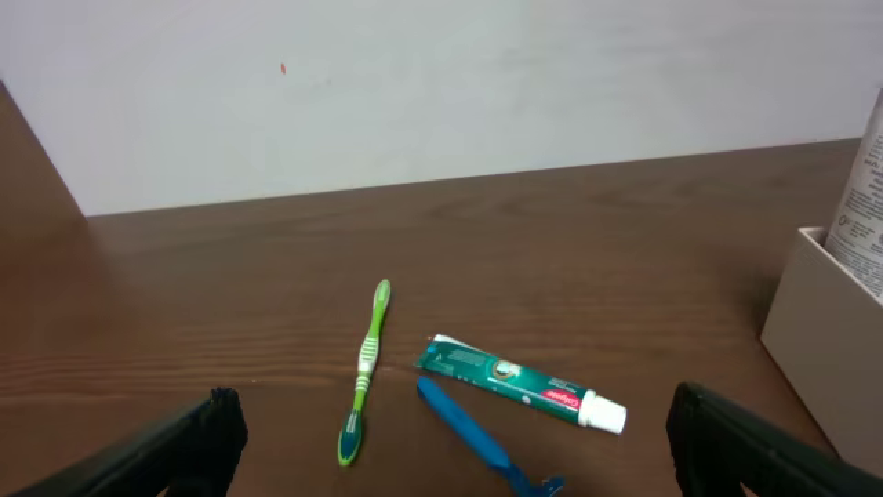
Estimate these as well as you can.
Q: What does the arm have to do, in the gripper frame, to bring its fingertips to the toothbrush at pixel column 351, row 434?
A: 2.2in left, then 5.9in down, then 4.9in forward.
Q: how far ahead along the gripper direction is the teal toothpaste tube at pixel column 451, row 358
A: 7.1in.
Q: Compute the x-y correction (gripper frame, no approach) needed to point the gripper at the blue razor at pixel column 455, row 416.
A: 0.3in right, then 5.4in down.
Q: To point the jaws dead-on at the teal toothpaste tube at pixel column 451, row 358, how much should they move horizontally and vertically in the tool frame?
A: 0.2in right, then 5.3in down.
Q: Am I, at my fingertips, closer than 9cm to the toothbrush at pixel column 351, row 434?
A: No.
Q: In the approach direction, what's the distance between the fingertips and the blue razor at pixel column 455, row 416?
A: 5.1in.
